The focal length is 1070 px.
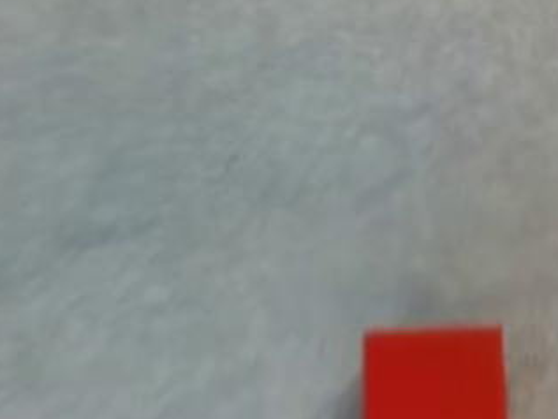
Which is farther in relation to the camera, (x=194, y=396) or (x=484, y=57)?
(x=484, y=57)

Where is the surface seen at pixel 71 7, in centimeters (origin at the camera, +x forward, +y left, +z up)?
(38.5, 7.3, 7.0)

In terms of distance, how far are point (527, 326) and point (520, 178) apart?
0.048m

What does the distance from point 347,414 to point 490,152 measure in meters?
0.095

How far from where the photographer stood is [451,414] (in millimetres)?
281

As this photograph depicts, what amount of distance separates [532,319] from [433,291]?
0.031 meters

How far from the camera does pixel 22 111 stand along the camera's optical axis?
37.4 centimetres

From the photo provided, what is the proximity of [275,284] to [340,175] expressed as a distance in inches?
1.65

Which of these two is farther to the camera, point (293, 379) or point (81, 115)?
point (81, 115)

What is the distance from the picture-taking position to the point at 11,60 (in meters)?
0.382

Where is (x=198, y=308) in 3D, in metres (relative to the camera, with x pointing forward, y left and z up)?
(0.340, 0.026, -0.032)

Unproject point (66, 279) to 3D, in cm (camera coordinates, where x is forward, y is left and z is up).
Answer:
(35.0, 7.0, -2.3)

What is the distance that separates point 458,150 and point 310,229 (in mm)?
54

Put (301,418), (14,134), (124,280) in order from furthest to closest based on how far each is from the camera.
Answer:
(14,134) → (124,280) → (301,418)

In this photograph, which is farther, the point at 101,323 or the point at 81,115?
the point at 81,115

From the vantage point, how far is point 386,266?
13.23 inches

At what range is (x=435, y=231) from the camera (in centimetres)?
33.8

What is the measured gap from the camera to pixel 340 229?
0.342 metres

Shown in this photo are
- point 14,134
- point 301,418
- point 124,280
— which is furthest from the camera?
point 14,134

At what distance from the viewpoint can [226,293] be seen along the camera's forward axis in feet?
1.117

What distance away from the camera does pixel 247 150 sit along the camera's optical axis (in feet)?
1.170

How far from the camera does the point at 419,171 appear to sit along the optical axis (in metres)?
0.345
